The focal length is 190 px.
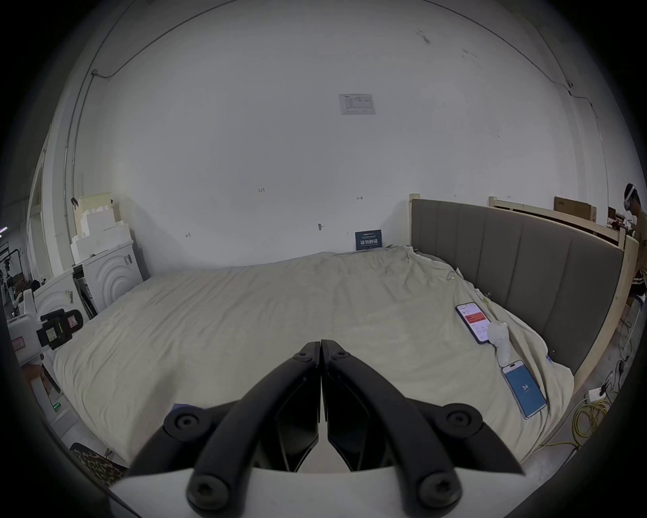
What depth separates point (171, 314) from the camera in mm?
632

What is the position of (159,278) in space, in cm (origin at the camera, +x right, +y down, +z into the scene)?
(-126.4, 14.1, 111.5)

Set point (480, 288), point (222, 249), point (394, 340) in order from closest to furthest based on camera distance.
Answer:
point (394, 340) < point (480, 288) < point (222, 249)

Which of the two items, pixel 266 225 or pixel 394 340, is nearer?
pixel 394 340

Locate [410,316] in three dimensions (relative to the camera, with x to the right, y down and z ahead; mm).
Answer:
(256, 169, 516)

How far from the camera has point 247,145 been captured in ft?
3.350

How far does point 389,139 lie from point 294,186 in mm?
691

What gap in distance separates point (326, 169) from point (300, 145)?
0.751 feet

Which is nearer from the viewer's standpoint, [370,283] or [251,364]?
[251,364]

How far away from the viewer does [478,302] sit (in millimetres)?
472

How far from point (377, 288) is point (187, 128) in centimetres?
160.8

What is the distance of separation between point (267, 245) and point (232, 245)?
25.3 centimetres

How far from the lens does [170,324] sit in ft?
1.848

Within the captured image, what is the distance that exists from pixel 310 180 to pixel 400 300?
879 mm

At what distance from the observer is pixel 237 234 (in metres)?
1.203

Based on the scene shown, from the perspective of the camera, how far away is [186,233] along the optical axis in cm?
118.7

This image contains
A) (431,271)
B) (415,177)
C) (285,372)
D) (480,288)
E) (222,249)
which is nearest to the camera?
(285,372)

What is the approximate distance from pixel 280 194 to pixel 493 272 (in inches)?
45.34

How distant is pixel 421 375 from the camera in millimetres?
332

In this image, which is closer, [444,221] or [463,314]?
[463,314]

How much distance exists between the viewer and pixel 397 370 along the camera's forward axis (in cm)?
35.9

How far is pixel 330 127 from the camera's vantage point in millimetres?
1007

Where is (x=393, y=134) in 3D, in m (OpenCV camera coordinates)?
(0.450, -0.813, 1.018)
